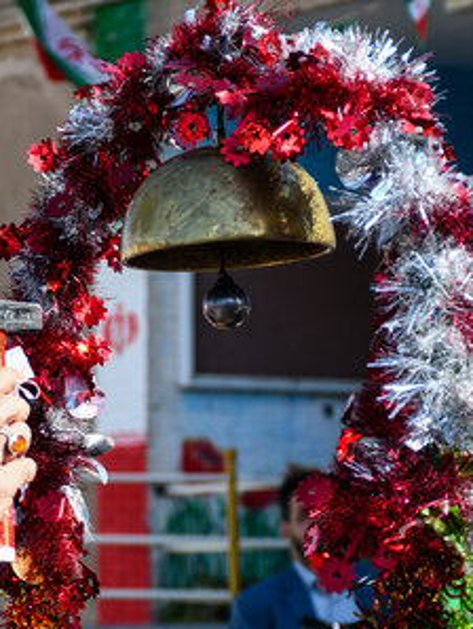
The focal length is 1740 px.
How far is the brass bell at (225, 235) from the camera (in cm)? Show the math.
Opposite edges: (164, 272), (299, 163)
Actual size ≈ 26.9 cm
Size in pixels = √((299 - 164)² + (272 - 163)²) = 174 px
Distance from the camera = focal length × actual size / size in pixels = 1740 × 26.9 / 174 = 269.0 cm
